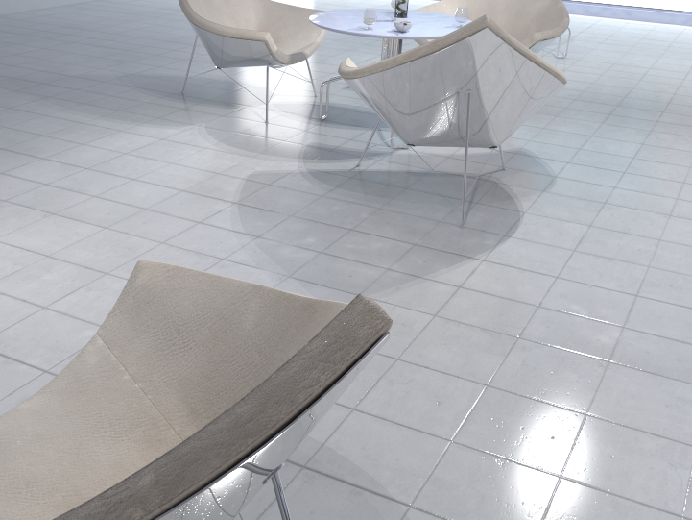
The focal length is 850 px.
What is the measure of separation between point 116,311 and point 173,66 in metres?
4.17

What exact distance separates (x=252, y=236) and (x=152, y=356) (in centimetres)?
147

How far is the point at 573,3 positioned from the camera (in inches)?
336

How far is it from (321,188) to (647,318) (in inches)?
56.4

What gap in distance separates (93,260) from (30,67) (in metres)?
3.06

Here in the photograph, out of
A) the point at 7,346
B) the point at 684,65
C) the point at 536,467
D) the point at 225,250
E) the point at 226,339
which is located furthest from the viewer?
the point at 684,65

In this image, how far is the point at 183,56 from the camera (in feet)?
19.2

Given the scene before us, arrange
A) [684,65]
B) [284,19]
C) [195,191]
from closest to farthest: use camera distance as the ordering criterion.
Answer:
[195,191] < [284,19] < [684,65]

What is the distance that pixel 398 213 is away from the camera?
10.8 ft

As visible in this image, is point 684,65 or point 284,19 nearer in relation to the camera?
point 284,19

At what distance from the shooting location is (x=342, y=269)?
2.80 metres

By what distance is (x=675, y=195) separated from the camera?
12.0 feet

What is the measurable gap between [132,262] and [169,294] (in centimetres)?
119

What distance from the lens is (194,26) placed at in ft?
14.0

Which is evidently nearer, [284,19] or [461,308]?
[461,308]

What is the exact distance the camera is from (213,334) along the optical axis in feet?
5.10

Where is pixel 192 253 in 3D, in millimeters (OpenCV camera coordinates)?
(-520, -23, 2855)

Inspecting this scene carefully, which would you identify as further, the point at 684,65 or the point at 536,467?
the point at 684,65

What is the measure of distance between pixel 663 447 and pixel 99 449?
1.30 meters

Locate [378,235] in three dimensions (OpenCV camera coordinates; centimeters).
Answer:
(12, -9, 309)

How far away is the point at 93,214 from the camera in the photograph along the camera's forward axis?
312cm

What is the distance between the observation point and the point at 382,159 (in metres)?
3.93

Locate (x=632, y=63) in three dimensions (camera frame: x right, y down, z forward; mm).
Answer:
(2073, -1417, 6321)
